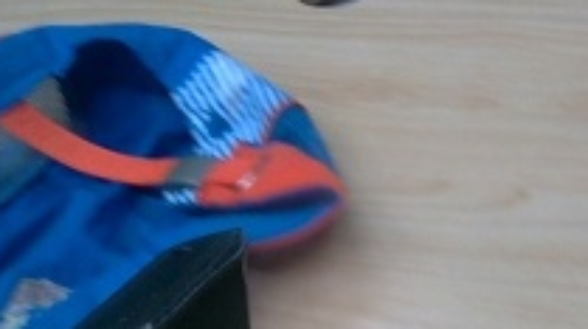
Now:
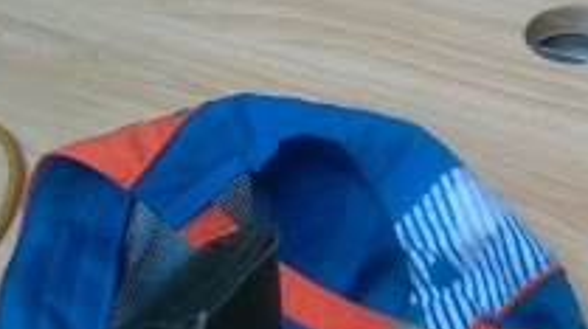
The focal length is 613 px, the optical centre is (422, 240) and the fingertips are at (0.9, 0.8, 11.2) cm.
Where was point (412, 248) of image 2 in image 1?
[188, 110]
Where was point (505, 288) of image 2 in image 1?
[260, 122]
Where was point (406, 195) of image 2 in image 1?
[180, 75]
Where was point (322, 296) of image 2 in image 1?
[124, 158]
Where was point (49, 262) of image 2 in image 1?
out of view
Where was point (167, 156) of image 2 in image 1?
out of view
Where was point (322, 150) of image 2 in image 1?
[113, 56]
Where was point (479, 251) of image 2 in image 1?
[237, 101]
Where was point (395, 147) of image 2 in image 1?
[170, 46]
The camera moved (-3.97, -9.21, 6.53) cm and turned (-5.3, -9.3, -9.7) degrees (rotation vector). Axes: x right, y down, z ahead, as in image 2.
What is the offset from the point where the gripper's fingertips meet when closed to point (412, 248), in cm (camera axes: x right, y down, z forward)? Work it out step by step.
In image 1: (188, 110)
Lens distortion: small
With the camera's turn undone = (188, 110) rotated by (5.3, 9.3, 9.7) degrees = (320, 28)
Shift in y = 28 - 248 = -220 px
Pixels from centre = 28 - 240 = -212 px
Depth = (focal length * move down - pixels from centre * move ahead) / shift = (613 * (-9.21) - (-212) * 6.53) / (-220) = (-5645.73 - (-1384.36)) / (-220) = -4261.37 / (-220) = 19.4 cm
Right of the camera = (x - centre x) * depth / focal length = (412 - 422) * 19.4 / 613 = -0.3 cm
Down from the camera = (y - centre y) * depth / focal length = (248 - 240) * 19.4 / 613 = 0.3 cm
Offset = (right, down, depth) - fingertips = (-0.3, 0.3, 19.4) - (0.9, 0.8, 11.2) = (-1.2, -0.5, 8.2) cm
Between the fingers? no
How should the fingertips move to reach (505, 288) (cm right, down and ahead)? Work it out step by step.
In image 1: (260, 122)
Lens distortion: small
With the camera's turn undone = (260, 122) rotated by (5.3, 9.3, 9.7) degrees = (387, 49)
Shift in y = 49 - 288 = -239 px
Pixels from centre = 49 - 240 = -191 px
Depth = (focal length * move down - pixels from centre * move ahead) / shift = (613 * (-9.21) - (-191) * 6.53) / (-239) = (-5645.73 - (-1247.23)) / (-239) = -4398.5 / (-239) = 18.4 cm
Right of the camera = (x - centre x) * depth / focal length = (505 - 422) * 18.4 / 613 = 2.5 cm
Down from the camera = (y - centre y) * depth / focal length = (288 - 240) * 18.4 / 613 = 1.4 cm
Offset = (right, down, depth) - fingertips = (2.5, 1.4, 18.4) - (0.9, 0.8, 11.2) = (1.6, 0.6, 7.2) cm
Between the fingers? no
